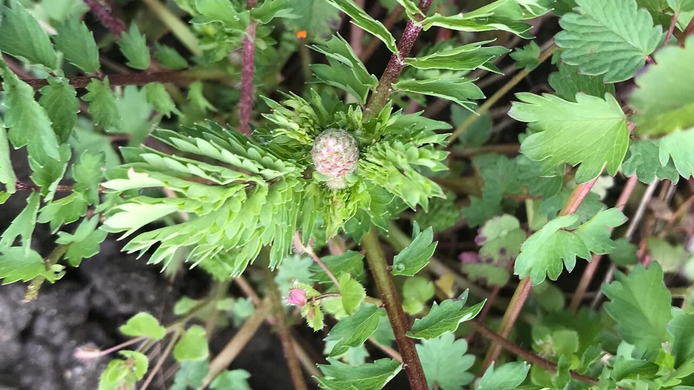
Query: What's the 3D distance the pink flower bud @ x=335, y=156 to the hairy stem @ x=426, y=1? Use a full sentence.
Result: Measured point to point, the pink flower bud @ x=335, y=156 and the hairy stem @ x=426, y=1 are 35 millimetres apart.
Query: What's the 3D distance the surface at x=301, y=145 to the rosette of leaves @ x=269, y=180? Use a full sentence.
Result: Measured point to point, the surface at x=301, y=145 and the rosette of leaves @ x=269, y=180 are 12 millimetres apart.
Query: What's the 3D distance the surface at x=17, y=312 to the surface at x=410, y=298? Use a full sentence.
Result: Measured point to point, the surface at x=17, y=312 and the surface at x=410, y=298 are 104 millimetres apart.
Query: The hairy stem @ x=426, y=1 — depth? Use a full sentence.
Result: The distance from the camera to the hairy stem @ x=426, y=1 comes out to 175 millimetres.
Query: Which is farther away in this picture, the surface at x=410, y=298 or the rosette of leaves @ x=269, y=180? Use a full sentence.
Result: Between the surface at x=410, y=298 and the rosette of leaves @ x=269, y=180, the greater distance from the camera belongs to the surface at x=410, y=298.
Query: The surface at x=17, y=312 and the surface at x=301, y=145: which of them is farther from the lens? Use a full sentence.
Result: Of the pair the surface at x=17, y=312 and the surface at x=301, y=145, the one farther out is the surface at x=17, y=312.
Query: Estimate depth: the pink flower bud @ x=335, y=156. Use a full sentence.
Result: The distance from the camera to the pink flower bud @ x=335, y=156 is 179 millimetres.
